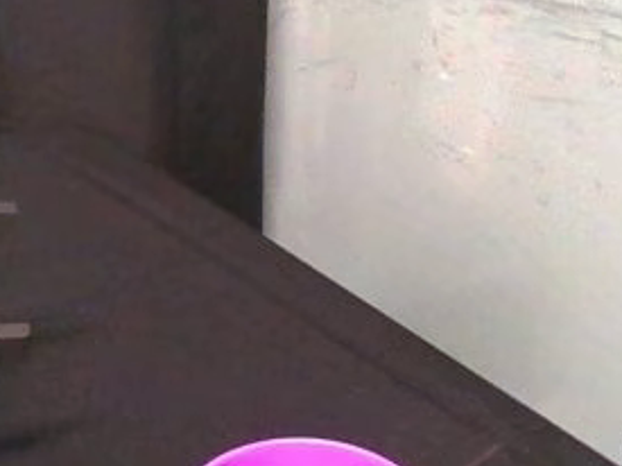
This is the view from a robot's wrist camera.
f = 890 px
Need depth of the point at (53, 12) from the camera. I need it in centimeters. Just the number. 85.1
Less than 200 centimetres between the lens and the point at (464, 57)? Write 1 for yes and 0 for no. 1
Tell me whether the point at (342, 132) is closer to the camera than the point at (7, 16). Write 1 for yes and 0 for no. 0
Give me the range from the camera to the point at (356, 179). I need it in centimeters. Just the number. 104.0
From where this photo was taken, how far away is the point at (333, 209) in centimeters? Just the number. 108.4
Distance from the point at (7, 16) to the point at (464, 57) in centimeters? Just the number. 43.6
